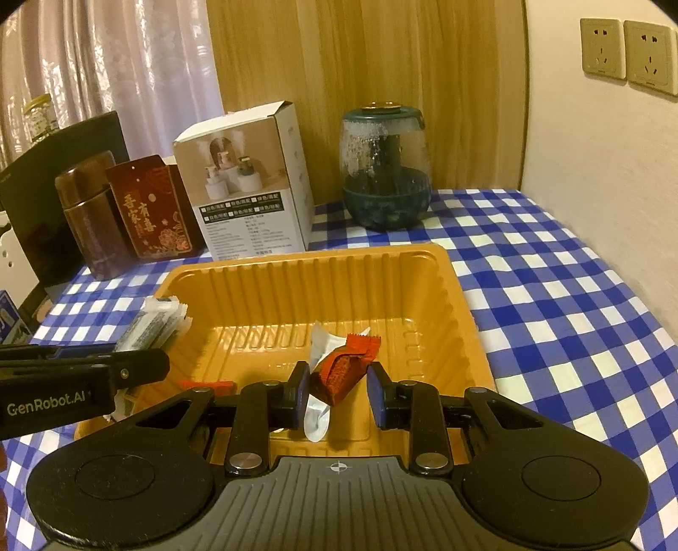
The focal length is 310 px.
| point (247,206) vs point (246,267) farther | Point (247,206) |
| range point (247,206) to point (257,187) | 2.9 cm |
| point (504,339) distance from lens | 26.1 cm |
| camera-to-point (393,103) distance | 35.0 cm |
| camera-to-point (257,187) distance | 34.9 cm |
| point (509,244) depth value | 37.8 cm |
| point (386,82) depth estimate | 39.9 cm |
